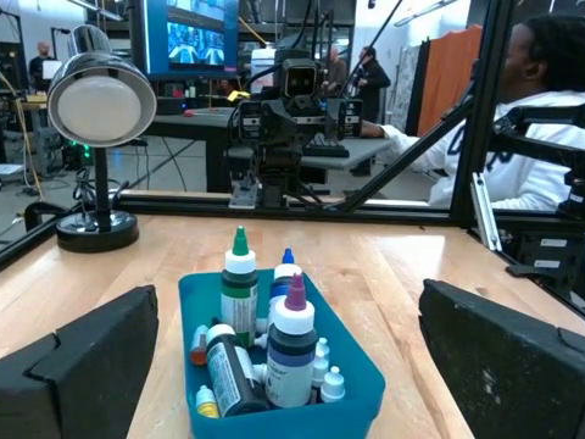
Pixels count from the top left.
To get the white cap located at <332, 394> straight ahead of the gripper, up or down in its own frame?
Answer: down
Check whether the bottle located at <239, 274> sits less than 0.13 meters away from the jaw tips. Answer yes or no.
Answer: no
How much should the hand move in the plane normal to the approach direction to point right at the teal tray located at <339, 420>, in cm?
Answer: right 4.8 centimeters, down 15.2 centimeters
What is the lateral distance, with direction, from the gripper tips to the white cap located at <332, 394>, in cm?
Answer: right 4.7 centimeters
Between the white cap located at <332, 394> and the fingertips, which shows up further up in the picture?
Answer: the fingertips
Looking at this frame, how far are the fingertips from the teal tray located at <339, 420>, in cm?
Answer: 18.8 centimeters
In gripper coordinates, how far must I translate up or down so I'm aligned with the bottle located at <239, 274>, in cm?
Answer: down 9.8 centimeters
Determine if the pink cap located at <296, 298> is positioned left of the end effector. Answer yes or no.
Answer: no
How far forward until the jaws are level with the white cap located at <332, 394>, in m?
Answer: 0.122 meters
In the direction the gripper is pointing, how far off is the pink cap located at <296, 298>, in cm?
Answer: 13.0 centimeters
